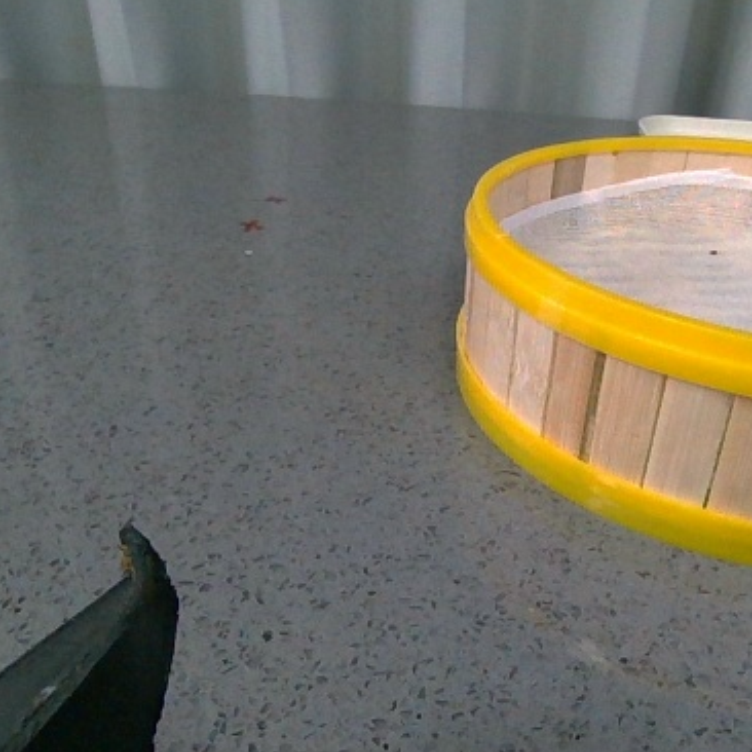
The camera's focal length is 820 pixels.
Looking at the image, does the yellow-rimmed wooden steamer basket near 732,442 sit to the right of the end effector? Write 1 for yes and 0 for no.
1

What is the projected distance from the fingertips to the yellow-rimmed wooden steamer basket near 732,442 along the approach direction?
9.9cm

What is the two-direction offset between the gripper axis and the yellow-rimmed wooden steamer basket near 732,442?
6.5cm to the right and 4.3cm down

